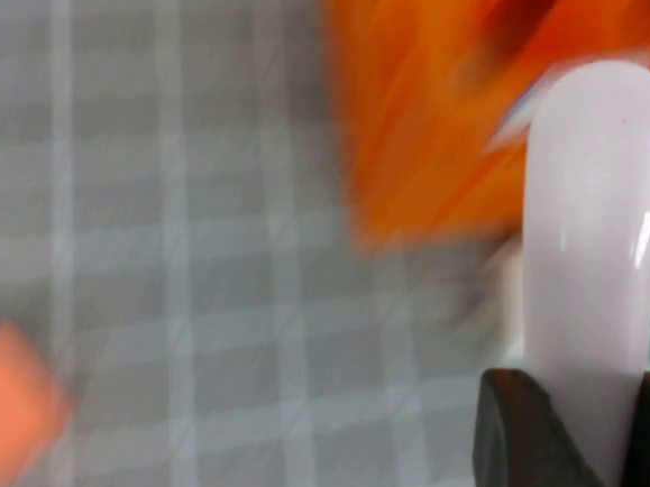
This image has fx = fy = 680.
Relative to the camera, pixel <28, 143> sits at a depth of thirty-four centimetres.
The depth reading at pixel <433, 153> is twenty-four centimetres.
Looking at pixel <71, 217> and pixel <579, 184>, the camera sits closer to pixel <579, 184>.
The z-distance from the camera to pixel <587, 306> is eleven centimetres.
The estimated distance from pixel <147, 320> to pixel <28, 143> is eleven centimetres.
